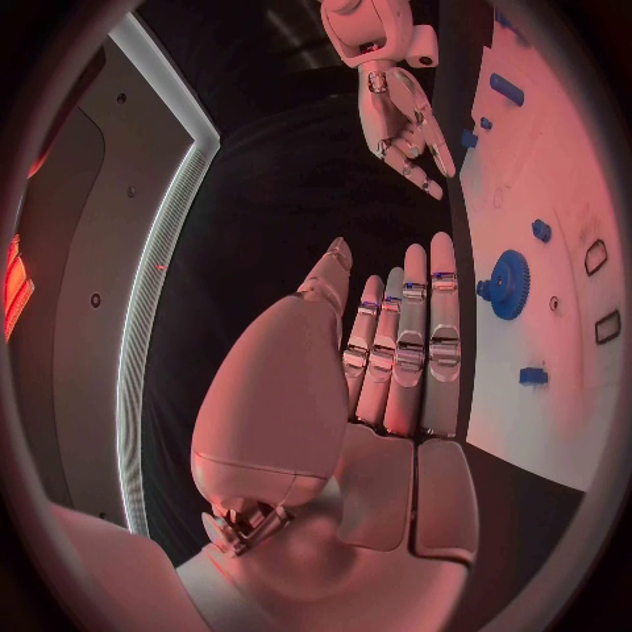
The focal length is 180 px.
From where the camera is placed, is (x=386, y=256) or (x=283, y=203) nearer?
(x=386, y=256)

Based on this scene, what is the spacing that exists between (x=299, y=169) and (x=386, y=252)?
518mm

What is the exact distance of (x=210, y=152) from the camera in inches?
44.38

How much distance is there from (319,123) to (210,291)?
89.8cm

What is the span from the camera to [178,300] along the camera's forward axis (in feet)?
2.93

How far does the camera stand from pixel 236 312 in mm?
700

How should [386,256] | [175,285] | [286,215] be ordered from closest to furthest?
[386,256] < [286,215] < [175,285]

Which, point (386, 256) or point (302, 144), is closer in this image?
point (386, 256)

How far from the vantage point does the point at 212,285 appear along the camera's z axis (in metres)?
0.79

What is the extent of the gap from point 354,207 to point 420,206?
234 mm

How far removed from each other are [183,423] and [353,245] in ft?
3.44

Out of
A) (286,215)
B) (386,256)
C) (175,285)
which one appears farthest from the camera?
(175,285)

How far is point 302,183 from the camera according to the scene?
2.293 feet

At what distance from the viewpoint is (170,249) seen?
102.9cm

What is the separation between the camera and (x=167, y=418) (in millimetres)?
777

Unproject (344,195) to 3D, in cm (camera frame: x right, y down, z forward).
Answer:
(9.6, -36.3, 61.8)

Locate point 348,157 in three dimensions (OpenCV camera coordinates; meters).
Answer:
(0.124, -0.537, 0.645)

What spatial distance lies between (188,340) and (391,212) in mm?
1030

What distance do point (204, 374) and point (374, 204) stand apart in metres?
0.90

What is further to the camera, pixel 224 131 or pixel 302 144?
pixel 224 131

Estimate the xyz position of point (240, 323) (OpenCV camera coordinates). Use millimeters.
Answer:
(-314, 23, 682)

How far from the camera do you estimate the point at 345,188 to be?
623 mm

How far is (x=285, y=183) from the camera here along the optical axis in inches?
28.94
